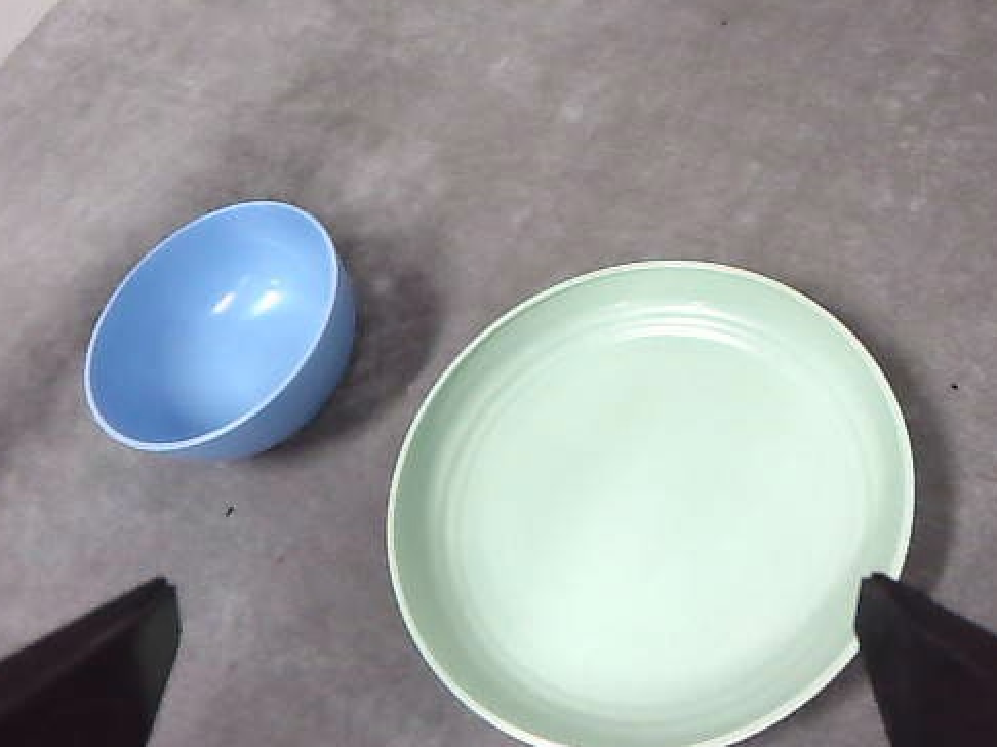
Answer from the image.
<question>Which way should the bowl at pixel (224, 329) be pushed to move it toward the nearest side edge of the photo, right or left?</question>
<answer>left</answer>
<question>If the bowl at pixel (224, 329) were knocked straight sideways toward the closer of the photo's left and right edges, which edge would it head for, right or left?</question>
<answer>left</answer>
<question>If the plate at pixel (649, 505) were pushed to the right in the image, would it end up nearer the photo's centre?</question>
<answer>no</answer>
